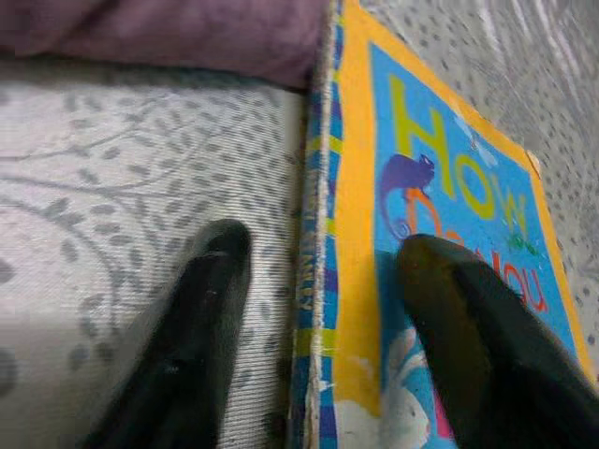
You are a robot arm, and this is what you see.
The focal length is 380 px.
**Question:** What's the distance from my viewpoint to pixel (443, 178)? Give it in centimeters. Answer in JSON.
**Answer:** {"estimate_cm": 15.4}

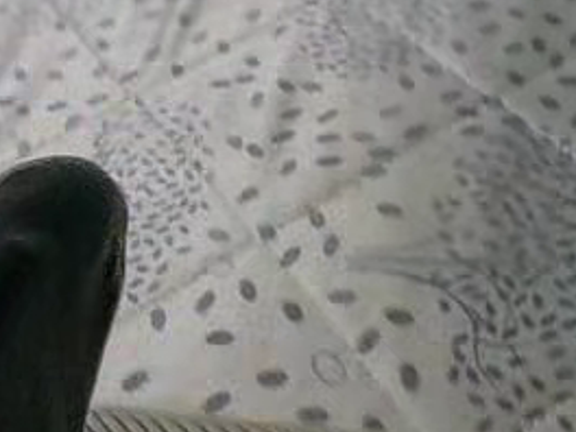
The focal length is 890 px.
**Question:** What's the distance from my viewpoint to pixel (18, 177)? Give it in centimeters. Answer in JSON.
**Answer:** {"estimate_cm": 9.5}

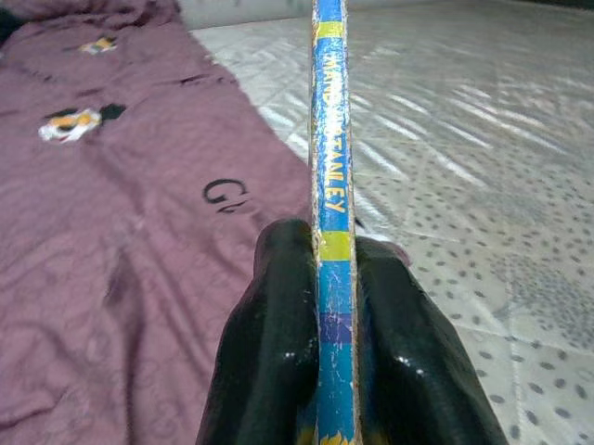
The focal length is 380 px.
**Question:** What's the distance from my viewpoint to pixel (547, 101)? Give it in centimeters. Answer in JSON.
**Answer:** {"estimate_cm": 62.7}

